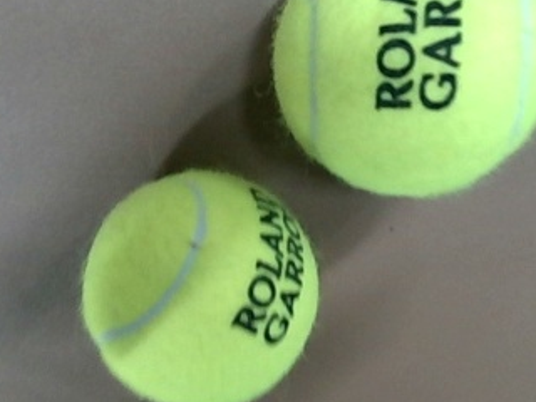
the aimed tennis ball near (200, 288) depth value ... 16.3 cm
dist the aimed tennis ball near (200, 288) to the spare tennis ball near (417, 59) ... 7.5 cm
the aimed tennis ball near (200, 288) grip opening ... 6.5 cm
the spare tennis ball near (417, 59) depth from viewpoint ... 14.1 cm
